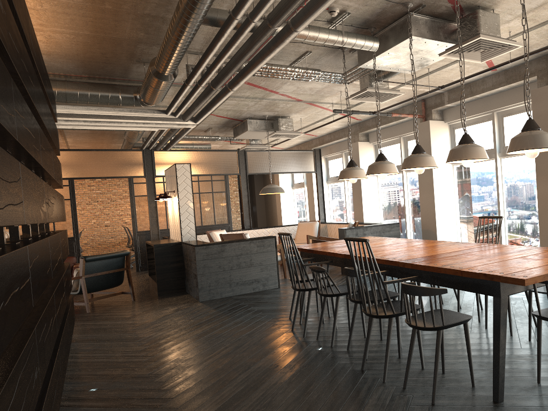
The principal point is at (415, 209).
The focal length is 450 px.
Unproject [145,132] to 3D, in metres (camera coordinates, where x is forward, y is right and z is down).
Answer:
(9.74, -5.91, -1.68)

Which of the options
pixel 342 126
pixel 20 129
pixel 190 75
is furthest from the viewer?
pixel 342 126

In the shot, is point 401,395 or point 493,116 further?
point 493,116

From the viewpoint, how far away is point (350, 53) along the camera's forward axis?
544cm

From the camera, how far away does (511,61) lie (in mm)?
5101

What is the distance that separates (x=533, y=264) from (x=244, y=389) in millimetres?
2232

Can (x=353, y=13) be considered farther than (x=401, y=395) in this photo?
Yes

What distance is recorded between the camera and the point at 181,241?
24.2 ft

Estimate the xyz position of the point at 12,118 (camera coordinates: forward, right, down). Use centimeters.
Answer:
(194, -176, -40)

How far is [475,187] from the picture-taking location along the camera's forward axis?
807 cm

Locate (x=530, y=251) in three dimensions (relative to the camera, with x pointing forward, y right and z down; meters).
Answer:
(3.57, 0.92, 0.34)

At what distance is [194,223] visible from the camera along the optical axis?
744cm

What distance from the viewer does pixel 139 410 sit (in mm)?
2982

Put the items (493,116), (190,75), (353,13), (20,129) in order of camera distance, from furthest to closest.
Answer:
(493,116), (190,75), (353,13), (20,129)

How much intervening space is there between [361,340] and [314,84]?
4.22 m

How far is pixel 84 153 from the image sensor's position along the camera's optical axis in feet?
29.6

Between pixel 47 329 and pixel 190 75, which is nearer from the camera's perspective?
pixel 47 329

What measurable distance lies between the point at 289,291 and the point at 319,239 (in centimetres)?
234

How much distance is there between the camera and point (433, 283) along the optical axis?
10.7 feet

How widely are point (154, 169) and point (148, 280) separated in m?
2.44

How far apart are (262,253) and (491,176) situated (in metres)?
3.99

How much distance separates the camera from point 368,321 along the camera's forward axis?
3435 mm

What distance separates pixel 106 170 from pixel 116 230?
4.98 meters
